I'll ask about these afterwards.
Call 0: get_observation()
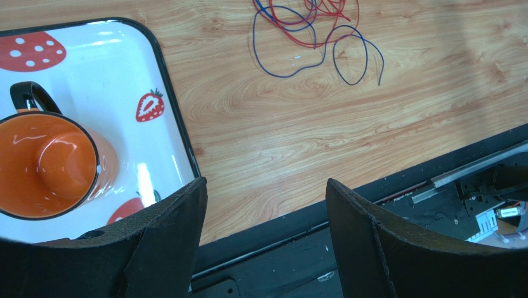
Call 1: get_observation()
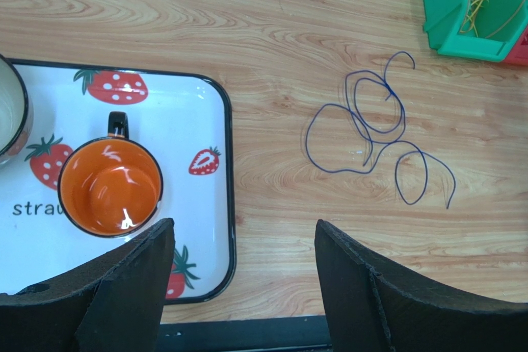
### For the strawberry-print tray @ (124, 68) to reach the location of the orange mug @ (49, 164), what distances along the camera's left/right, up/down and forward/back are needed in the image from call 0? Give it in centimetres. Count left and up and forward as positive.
[6.2, -11.3, -3.4]

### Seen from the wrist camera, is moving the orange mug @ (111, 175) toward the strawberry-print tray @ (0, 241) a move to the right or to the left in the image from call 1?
left

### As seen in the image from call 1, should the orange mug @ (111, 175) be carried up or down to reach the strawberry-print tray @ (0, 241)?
down

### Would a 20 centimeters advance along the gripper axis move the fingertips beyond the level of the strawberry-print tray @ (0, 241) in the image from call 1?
yep

